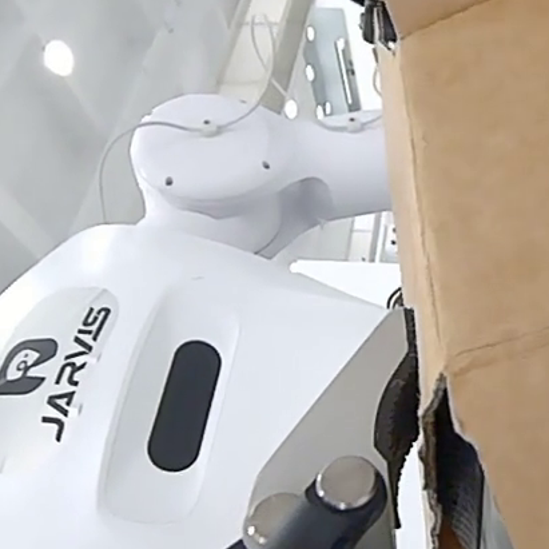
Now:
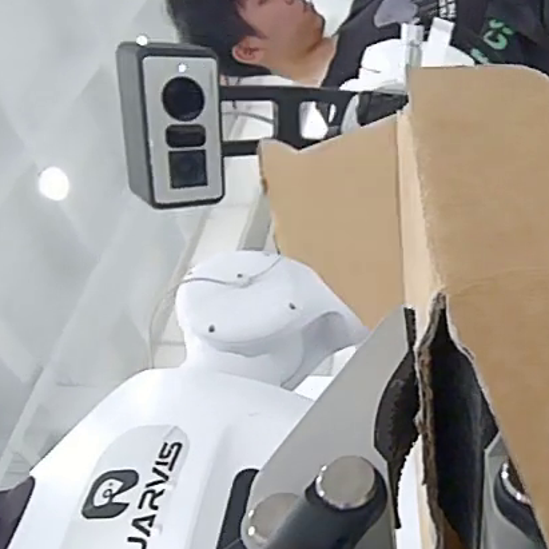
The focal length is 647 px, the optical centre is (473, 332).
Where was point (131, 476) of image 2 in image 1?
[49, 346]
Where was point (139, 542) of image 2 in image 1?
[55, 423]
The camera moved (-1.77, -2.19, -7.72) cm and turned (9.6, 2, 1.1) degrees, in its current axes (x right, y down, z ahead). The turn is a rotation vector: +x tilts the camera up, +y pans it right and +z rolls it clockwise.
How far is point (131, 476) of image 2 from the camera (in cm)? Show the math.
In image 1: (49, 346)
Lens distortion: small
Corrected for the turn = (49, 346) rotated by (-9.6, -2, -1.1) degrees = (9, 466)
Shift in x = 9 - 131 = -122 px
Pixels from centre = 9 - 473 = -464 px
Depth = (focal length * move right - pixels from centre * move ahead) / shift = (647 * (-1.77) - (-464) * (-7.72)) / (-122) = (-1145.19 - 3582.08) / (-122) = -4727.27 / (-122) = 38.7 cm
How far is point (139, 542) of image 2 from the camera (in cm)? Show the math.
In image 1: (55, 423)
Lens distortion: small
Corrected for the turn = (55, 423) rotated by (-9.6, -2, -1.1) degrees = (7, 550)
Shift in x = 7 - 139 = -132 px
Pixels from centre = 7 - 473 = -466 px
Depth = (focal length * move right - pixels from centre * move ahead) / shift = (647 * (-1.77) - (-466) * (-7.72)) / (-132) = (-1145.19 - 3597.52) / (-132) = -4742.71 / (-132) = 35.9 cm
